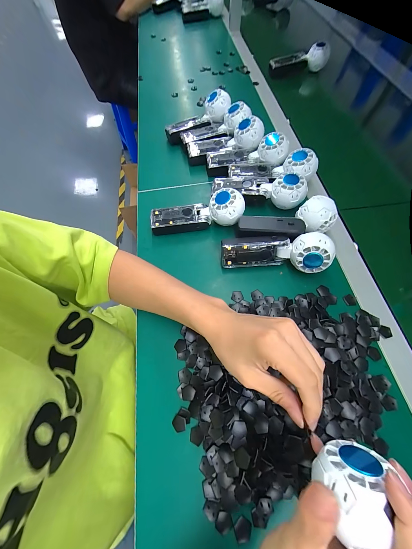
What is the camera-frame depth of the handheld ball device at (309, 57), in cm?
60.6
